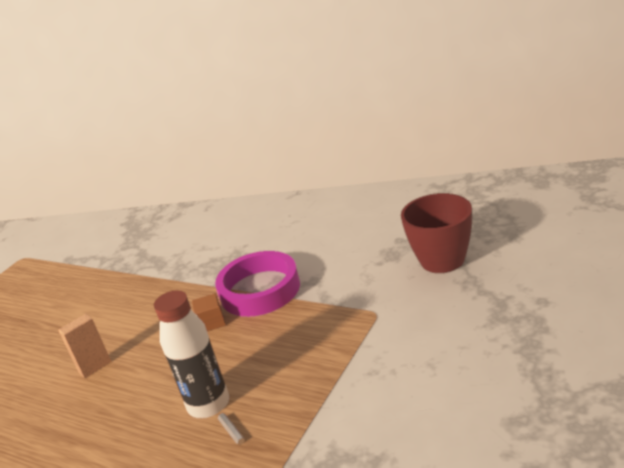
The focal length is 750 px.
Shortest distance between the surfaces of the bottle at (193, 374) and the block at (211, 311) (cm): 8.9 cm
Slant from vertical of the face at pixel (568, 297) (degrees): 90°
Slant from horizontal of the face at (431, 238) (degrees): 84°
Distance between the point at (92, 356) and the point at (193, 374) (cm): 16.7 cm
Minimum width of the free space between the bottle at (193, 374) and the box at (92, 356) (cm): 12.3 cm
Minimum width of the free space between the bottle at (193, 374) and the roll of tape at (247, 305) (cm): 10.8 cm
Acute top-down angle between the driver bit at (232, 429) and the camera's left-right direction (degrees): 58°
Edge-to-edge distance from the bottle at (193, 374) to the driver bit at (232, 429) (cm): 1.0 cm
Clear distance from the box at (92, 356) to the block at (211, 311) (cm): 9.9 cm
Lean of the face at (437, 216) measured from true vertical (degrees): 11°
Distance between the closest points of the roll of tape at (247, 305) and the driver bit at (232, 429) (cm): 15.0 cm
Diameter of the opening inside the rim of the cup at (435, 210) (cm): 7.0 cm
